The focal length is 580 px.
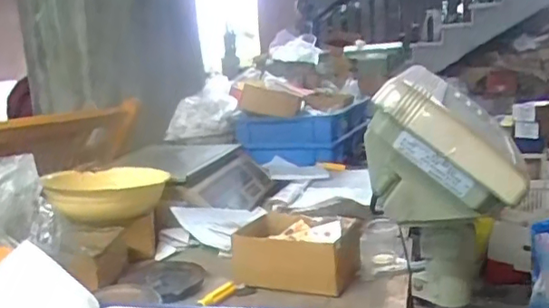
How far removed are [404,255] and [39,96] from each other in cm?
107.4

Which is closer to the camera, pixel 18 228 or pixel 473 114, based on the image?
pixel 473 114

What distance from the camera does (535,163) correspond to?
250.1cm

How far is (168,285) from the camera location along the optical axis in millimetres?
765

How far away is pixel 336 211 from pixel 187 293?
22.8 centimetres

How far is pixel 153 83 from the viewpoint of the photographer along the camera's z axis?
1437 millimetres

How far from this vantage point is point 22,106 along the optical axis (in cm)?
214.8

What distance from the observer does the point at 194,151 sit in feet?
4.672

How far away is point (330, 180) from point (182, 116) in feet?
1.429

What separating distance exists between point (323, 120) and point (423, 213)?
0.859 metres

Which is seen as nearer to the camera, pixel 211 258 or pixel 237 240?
pixel 237 240

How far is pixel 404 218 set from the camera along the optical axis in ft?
1.866

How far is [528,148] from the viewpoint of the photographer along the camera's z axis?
2551 mm

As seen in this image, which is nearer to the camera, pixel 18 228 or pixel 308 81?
pixel 18 228

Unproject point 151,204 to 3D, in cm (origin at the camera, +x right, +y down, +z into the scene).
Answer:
(-19.2, 7.9, 90.7)

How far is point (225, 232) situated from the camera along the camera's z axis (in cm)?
94.5

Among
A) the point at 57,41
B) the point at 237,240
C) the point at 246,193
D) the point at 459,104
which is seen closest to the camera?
the point at 459,104

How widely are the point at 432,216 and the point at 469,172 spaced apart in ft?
0.201

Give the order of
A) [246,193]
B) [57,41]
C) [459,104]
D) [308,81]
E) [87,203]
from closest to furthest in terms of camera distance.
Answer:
[459,104] < [87,203] < [246,193] < [57,41] < [308,81]

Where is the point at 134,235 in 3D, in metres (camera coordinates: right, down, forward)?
(-0.217, 0.127, 0.901)

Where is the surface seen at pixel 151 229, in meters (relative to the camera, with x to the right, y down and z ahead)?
(-0.192, 0.118, 0.908)

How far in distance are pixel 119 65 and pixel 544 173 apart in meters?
1.888

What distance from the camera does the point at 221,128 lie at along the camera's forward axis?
4.870 ft
